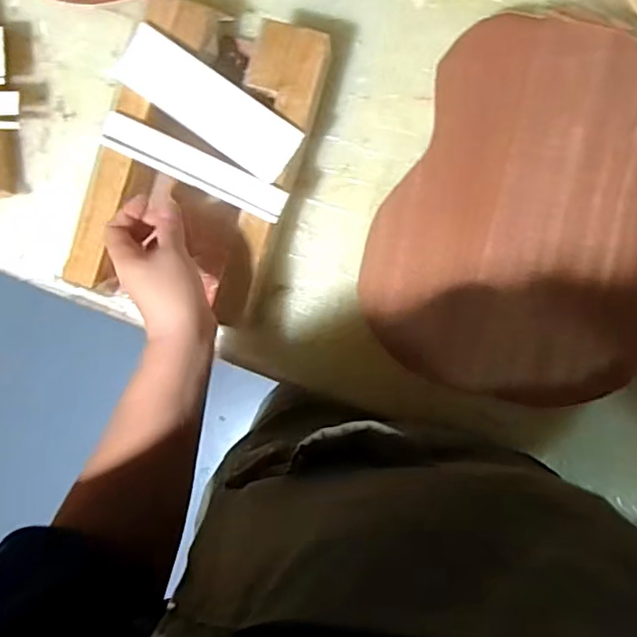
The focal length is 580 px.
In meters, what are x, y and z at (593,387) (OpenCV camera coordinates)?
(0.227, 0.057, 0.482)

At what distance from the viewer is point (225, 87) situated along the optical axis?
1.674 feet

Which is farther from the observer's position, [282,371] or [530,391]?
[282,371]

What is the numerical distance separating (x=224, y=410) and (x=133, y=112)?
96.6 centimetres

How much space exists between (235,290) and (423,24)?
321 mm

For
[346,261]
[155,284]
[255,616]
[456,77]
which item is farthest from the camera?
[346,261]

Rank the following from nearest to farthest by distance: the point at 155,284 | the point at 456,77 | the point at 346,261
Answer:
the point at 155,284 < the point at 456,77 < the point at 346,261

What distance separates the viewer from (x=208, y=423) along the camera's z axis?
4.486 feet

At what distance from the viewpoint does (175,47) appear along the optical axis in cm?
51.3

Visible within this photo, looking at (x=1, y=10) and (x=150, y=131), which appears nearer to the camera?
(x=150, y=131)

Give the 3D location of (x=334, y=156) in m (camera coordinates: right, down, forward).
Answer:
(0.015, -0.156, 0.560)

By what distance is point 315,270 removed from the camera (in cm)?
55.9

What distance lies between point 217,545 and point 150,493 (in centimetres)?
17.5

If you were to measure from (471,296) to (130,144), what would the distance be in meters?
0.327

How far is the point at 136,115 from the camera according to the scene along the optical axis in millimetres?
517

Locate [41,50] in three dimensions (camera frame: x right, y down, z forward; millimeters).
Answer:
(-279, -270, 585)

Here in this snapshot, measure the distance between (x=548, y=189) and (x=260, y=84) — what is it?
264 millimetres

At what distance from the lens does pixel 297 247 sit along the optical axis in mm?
561

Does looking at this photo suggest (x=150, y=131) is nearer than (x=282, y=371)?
Yes

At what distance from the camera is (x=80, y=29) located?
0.587m

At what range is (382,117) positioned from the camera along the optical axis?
1.841ft

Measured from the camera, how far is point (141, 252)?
454 millimetres

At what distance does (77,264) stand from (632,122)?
0.489 meters
